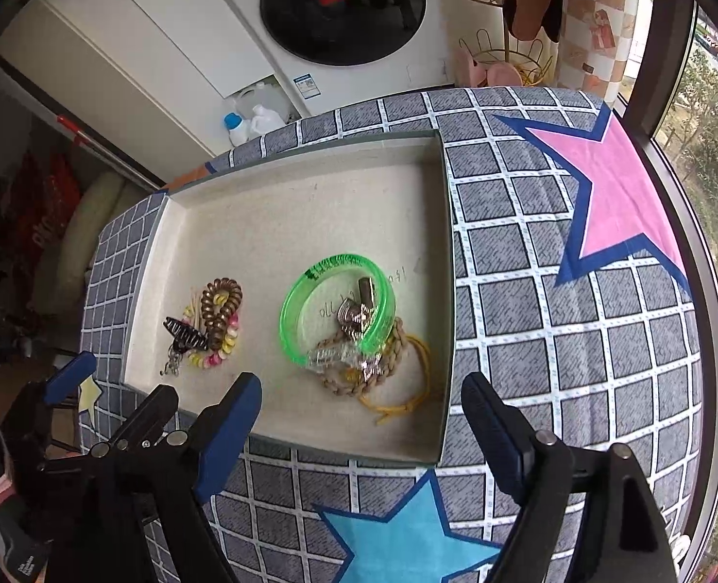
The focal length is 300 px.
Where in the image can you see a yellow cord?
[419,380]

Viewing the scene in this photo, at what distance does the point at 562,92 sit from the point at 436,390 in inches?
11.87

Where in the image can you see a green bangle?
(296, 312)

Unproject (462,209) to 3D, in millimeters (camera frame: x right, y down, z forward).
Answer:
(73, -58, 197)

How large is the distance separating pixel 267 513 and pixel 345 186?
26.7cm

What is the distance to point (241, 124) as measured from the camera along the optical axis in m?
0.918

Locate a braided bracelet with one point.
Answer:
(393,351)

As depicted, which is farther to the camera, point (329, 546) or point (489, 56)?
point (489, 56)

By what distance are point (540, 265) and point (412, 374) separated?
109mm

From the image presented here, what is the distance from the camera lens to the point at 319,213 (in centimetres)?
23.0

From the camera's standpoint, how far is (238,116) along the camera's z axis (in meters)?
0.905

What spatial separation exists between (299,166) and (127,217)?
351 millimetres

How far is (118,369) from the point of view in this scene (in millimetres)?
276

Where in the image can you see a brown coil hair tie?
(223, 307)

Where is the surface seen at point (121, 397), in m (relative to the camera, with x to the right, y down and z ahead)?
(-0.291, 0.127, 0.262)

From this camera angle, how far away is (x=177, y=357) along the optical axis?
23.3 centimetres

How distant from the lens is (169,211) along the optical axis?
0.279m

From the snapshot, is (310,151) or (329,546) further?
(310,151)

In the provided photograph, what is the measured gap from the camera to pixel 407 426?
0.163m

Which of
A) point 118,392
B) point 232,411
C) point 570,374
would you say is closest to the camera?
point 232,411

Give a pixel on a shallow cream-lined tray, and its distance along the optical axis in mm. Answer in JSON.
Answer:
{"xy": [315, 157], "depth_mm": 223}

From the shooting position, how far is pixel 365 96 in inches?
37.90
